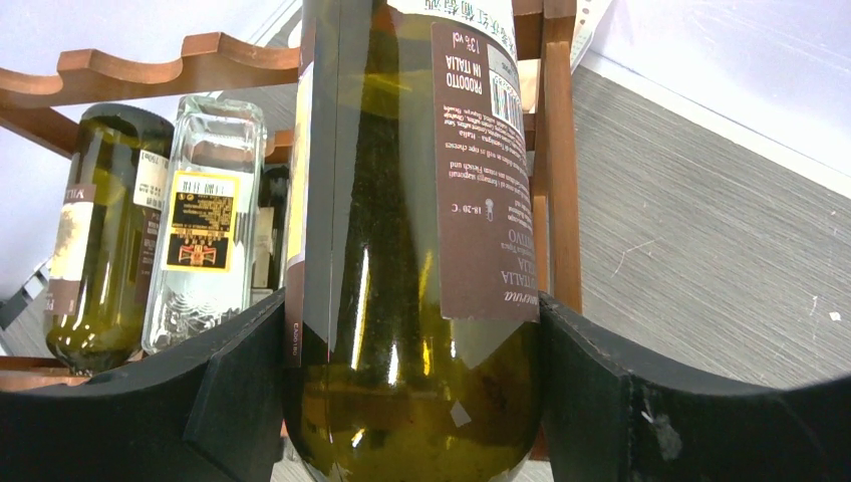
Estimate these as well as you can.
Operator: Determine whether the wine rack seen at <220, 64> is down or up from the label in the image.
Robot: Up
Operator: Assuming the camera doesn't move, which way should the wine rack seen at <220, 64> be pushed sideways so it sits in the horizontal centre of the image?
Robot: Right
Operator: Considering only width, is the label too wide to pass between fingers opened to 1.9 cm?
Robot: Yep
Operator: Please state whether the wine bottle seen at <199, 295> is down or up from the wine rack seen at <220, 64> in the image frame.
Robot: Down
